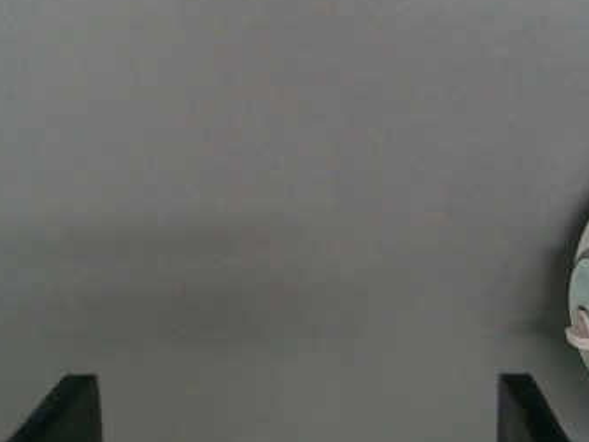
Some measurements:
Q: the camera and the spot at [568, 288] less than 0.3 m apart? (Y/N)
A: N
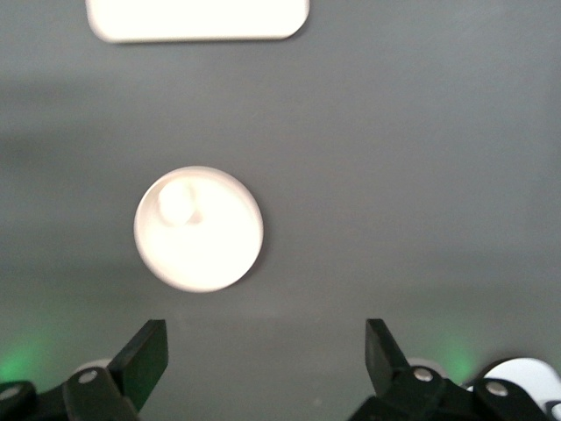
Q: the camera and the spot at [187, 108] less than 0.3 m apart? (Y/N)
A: N
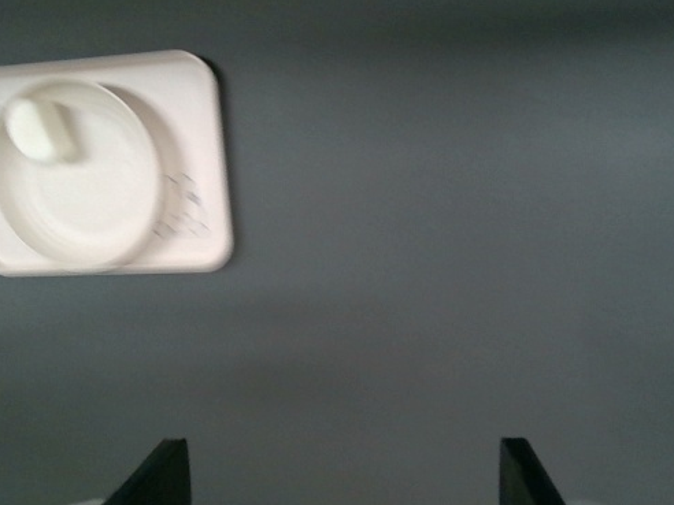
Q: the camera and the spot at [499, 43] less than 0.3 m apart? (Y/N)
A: N
